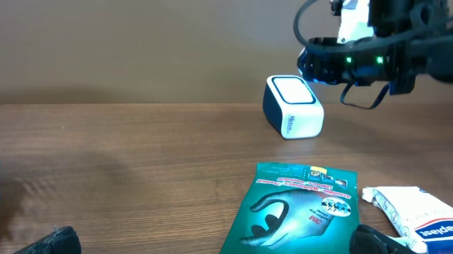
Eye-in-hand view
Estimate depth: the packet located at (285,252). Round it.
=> About 10 in from the camera.
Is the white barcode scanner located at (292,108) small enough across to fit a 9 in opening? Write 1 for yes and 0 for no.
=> 1
